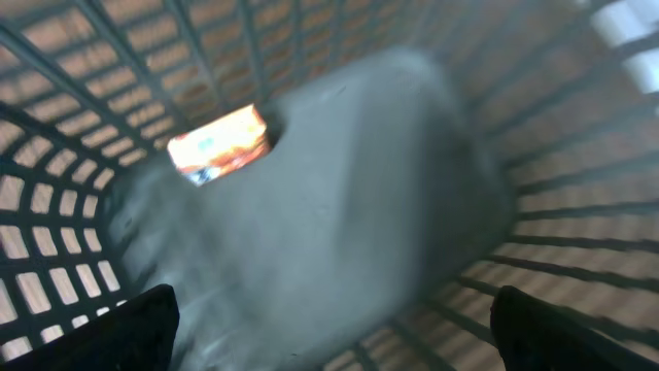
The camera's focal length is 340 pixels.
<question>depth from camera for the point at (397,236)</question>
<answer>about 31.9 cm</answer>
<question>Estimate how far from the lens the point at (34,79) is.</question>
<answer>about 17.5 cm</answer>
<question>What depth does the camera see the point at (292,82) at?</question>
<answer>about 31.3 cm</answer>
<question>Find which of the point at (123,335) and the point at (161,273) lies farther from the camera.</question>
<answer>the point at (161,273)</answer>
